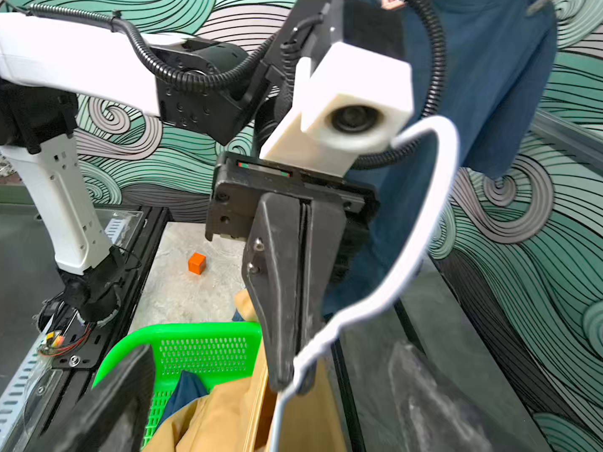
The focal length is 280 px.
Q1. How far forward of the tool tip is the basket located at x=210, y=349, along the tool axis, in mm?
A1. 241

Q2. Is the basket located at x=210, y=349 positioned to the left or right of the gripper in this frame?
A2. left

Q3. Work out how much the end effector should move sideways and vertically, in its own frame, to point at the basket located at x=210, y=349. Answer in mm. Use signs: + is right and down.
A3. (-93, 319)

